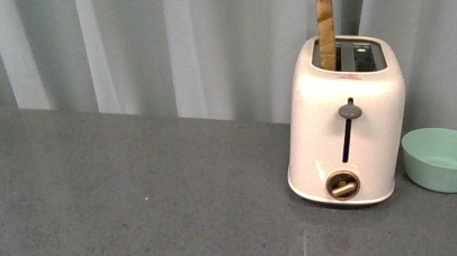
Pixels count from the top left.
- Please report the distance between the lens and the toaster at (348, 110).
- Around 18.4in.
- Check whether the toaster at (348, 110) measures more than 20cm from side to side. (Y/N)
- N.
